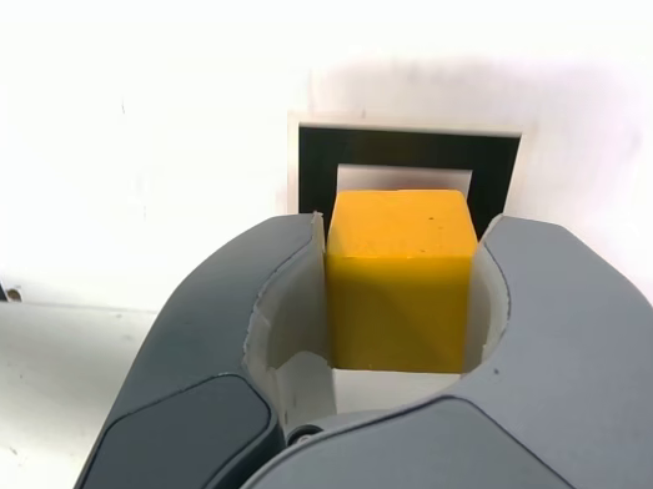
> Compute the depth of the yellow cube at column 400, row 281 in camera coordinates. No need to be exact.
Depth: 12 centimetres.
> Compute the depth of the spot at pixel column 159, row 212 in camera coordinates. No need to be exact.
Depth: 24 centimetres.
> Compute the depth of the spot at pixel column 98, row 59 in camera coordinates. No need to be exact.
Depth: 21 centimetres.
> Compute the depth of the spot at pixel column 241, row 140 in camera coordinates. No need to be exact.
Depth: 22 centimetres.
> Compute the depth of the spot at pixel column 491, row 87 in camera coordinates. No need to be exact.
Depth: 21 centimetres.
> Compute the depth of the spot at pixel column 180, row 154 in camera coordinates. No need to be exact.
Depth: 23 centimetres.
